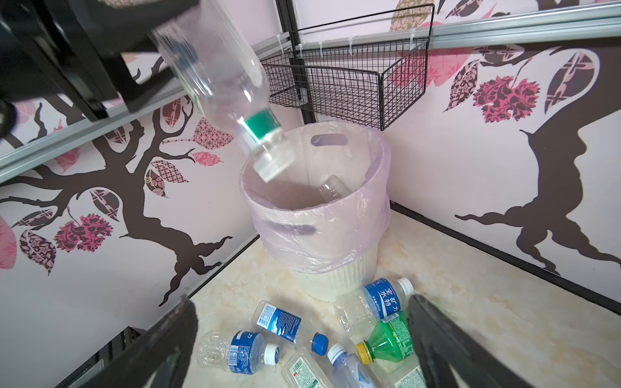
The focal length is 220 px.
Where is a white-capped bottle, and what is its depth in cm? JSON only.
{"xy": [380, 299], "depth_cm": 41.8}
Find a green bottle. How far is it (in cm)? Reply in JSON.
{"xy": [389, 344], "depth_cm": 37.3}
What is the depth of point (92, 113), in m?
0.168
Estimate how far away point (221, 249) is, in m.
0.693
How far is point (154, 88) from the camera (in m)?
0.195
